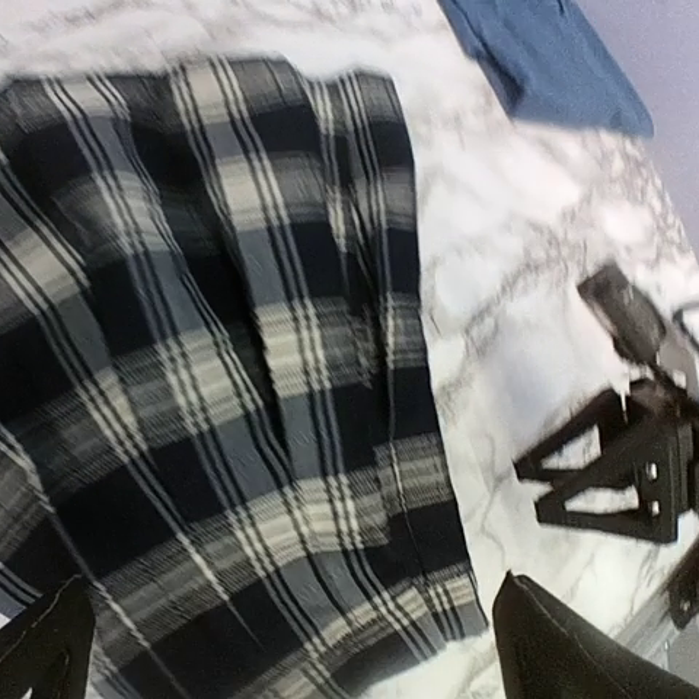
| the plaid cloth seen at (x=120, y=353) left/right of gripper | left |
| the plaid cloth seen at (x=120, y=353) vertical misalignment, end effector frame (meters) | 0.004 up |
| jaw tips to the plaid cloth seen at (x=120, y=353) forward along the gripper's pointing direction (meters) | 0.126 |
